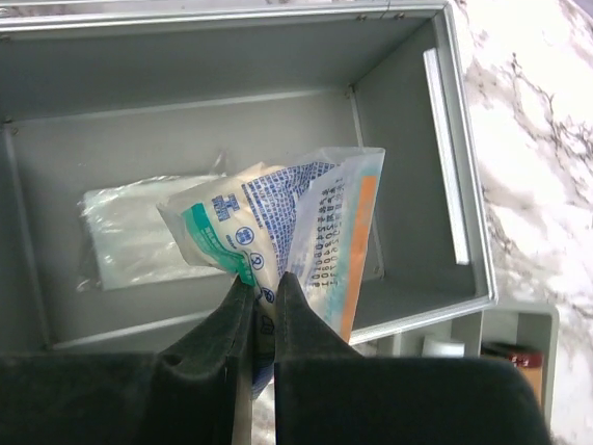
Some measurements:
[INFO] the surface at (225, 263) to the surface at (53, 343) dist: 200 millimeters.
[INFO] closest between the surface at (225, 263) and the surface at (396, 251): The surface at (225, 263).
[INFO] true distance the surface at (7, 145) to the surface at (319, 9): 212 millimeters.
